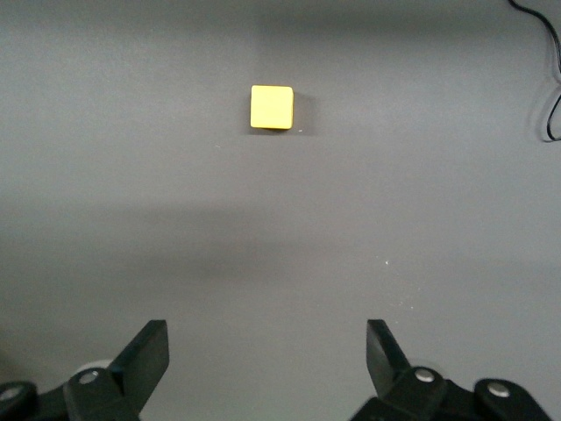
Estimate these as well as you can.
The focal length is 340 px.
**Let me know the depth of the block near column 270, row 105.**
Approximately 41.6cm.

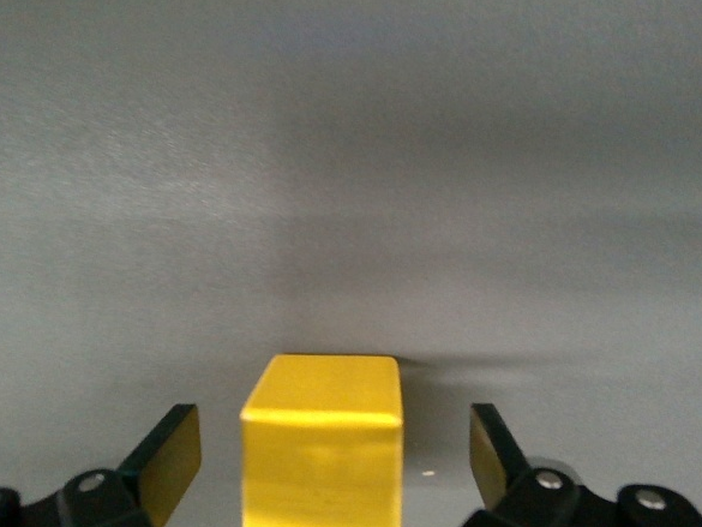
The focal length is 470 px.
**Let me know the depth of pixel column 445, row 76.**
Approximately 16.6cm.

